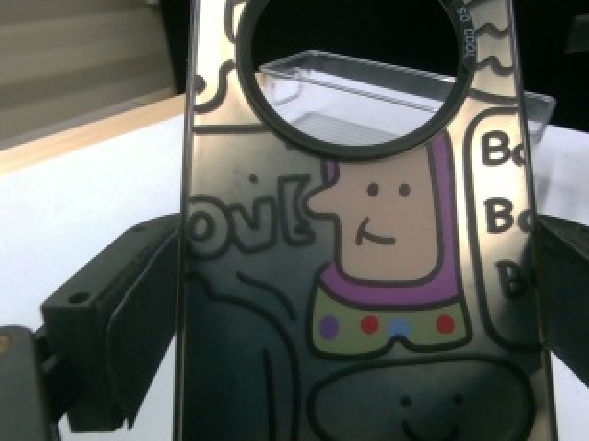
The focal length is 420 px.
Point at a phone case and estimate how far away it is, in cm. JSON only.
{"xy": [357, 334], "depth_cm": 8.0}
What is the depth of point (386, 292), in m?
0.08
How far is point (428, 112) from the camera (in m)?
0.33
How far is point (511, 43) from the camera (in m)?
0.09
